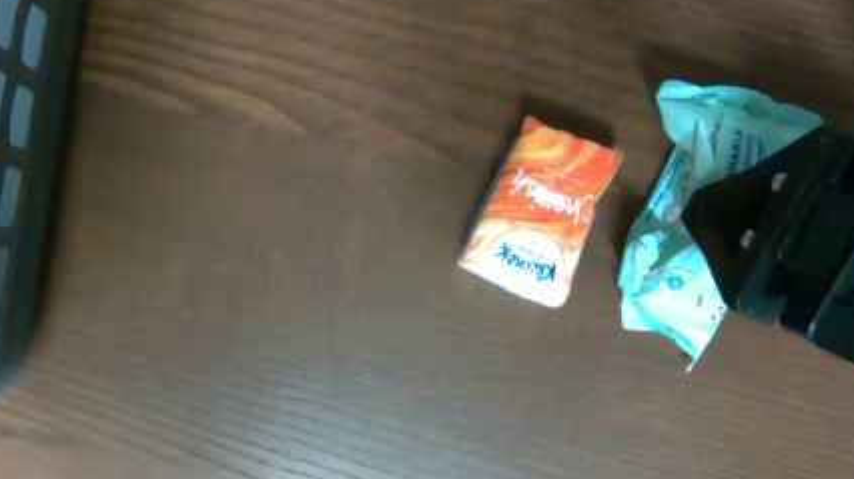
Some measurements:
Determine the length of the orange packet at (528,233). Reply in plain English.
The physical length of the orange packet at (528,233) comes to roughly 0.073 m.

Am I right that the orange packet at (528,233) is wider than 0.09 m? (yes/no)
no

